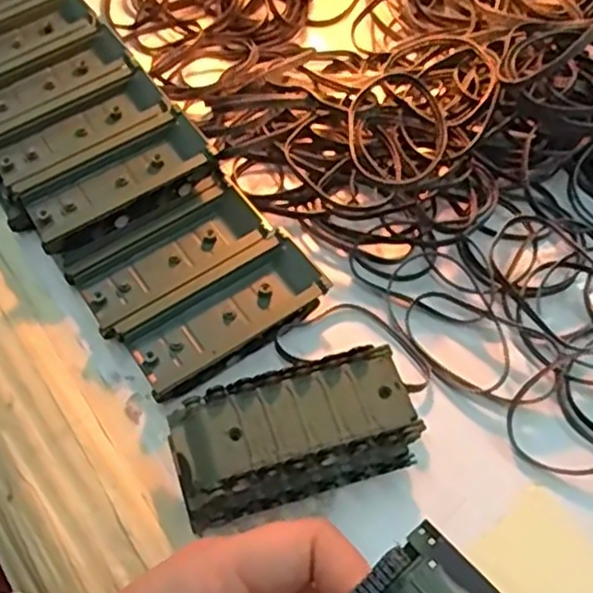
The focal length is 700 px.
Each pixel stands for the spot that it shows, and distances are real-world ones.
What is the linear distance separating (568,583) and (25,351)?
0.259m

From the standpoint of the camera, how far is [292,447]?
0.926 ft

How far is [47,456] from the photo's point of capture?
0.302 meters

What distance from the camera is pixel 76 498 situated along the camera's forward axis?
292 millimetres

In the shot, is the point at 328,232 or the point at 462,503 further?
the point at 328,232

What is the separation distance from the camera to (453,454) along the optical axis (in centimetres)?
31.5

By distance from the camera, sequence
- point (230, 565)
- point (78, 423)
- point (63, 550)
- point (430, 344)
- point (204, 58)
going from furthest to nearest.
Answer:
point (204, 58) → point (430, 344) → point (78, 423) → point (63, 550) → point (230, 565)

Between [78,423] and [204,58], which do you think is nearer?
[78,423]

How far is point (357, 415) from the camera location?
0.290 metres

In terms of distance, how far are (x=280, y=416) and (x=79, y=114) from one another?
0.211 metres

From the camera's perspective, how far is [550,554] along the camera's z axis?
0.296m

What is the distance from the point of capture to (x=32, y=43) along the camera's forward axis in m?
0.405

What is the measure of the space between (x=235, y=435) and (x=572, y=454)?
0.485 feet

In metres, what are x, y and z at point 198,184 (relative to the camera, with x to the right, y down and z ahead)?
(-0.052, -0.059, 0.365)

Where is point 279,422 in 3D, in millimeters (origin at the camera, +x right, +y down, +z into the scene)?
(-8, 52, 288)

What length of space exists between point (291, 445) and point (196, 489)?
1.68 inches

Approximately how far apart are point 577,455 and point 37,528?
23.6cm

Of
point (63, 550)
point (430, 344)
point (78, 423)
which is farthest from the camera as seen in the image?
point (430, 344)

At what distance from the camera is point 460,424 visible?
1.059ft

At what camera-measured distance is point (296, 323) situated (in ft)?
1.131

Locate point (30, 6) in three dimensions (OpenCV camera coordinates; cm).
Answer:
(-16.6, -17.9, 42.3)

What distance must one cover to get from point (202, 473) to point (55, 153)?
195mm

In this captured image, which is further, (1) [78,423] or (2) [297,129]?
(2) [297,129]
